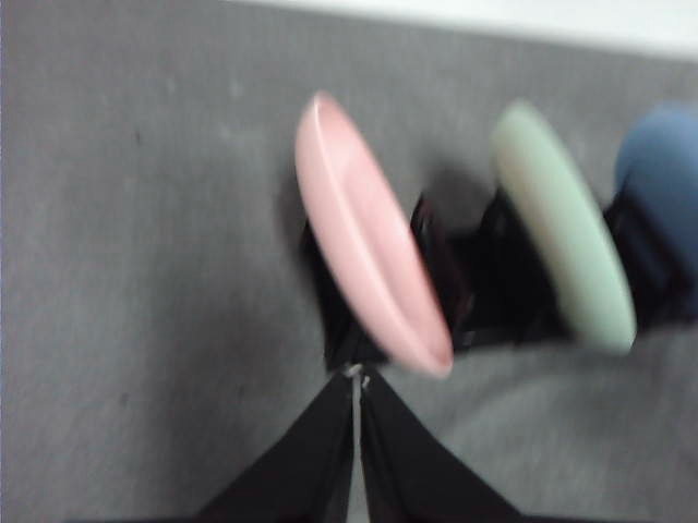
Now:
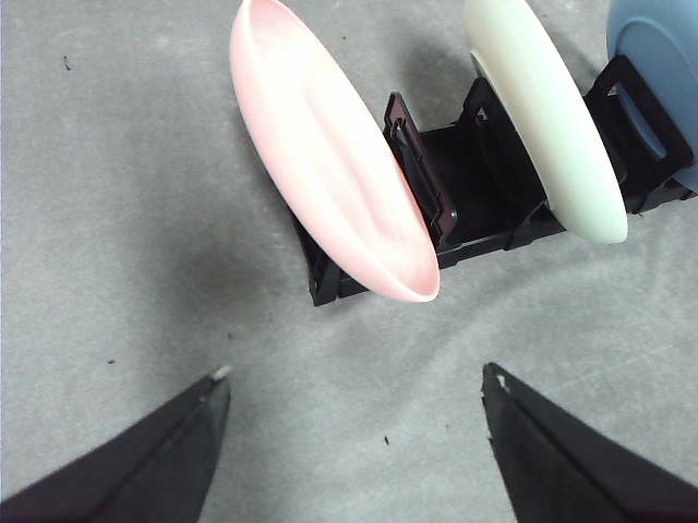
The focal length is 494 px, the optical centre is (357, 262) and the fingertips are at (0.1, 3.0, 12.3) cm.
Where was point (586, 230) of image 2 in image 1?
[595, 333]
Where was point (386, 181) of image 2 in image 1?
[412, 267]
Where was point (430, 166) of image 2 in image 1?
[450, 258]
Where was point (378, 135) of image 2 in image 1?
[409, 228]
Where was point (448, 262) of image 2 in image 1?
[462, 344]
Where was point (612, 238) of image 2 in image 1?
[621, 342]
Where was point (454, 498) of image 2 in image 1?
out of view
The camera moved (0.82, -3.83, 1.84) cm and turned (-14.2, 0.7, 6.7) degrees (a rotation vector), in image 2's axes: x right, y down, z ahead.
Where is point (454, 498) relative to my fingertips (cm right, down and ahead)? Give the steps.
Match in image 1: out of view, so can't triangulate
Depth ~ 31.5 cm
Right of the camera = (x - centre x) * depth / focal length = (454 - 357) * 31.5 / 494 = 6.2 cm
Down from the camera = (y - centre y) * depth / focal length = (498 - 262) * 31.5 / 494 = 15.0 cm
From the fingertips = (right, down, depth) - fingertips = (6.2, 15.0, 31.5) - (0.1, 3.0, 12.3) = (6.1, 12.0, 19.2) cm
Between the fingers? no
